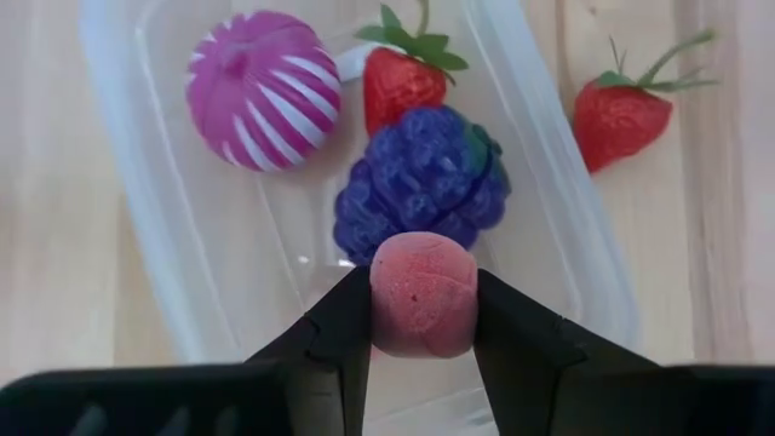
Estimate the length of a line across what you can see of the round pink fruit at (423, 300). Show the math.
Actual span ~ 3.0 cm
Edges: (423, 233), (423, 357)
Span in the image = 357 - 233 = 124 px
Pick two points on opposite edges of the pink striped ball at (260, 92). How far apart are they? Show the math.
Actual span ~ 4.9 cm
Edges: (196, 127), (328, 56)
Span in the image = sqrt((328 - 196)**2 + (127 - 56)**2) = 150 px
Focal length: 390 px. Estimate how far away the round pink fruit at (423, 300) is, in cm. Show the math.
Distance = focal length * actual span / span in the image = 390 * 3.0 / 124 = 9.4 cm
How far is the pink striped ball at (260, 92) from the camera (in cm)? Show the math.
Distance = focal length * actual span / span in the image = 390 * 4.9 / 150 = 12.7 cm
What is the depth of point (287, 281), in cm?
16.1
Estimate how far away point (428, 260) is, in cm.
9.5
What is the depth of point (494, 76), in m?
0.16
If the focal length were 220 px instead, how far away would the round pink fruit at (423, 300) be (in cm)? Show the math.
Distance = focal length * actual span / span in the image = 220 * 3.0 / 124 = 5.3 cm
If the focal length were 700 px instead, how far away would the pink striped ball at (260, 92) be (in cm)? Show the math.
Distance = focal length * actual span / span in the image = 700 * 4.9 / 150 = 22.9 cm
